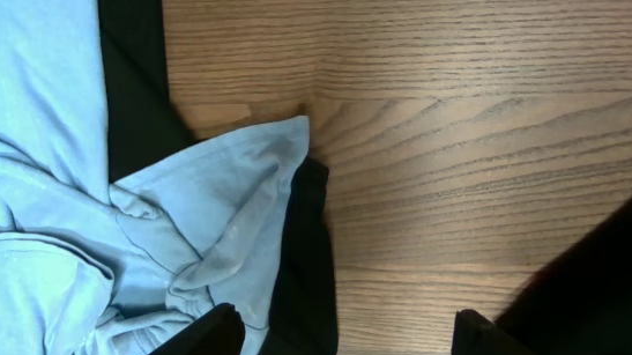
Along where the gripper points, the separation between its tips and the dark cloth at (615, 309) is 117 mm.
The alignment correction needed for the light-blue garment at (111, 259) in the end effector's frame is 177 mm to the left and 98 mm down.
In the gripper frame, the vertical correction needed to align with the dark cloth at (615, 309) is 107 mm down.
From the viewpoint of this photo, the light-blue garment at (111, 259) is 280 mm away.
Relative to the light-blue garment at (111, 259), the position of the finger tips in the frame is lower.
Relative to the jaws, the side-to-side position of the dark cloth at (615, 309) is 178 mm to the right.
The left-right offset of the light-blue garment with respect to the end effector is 177 mm to the left.
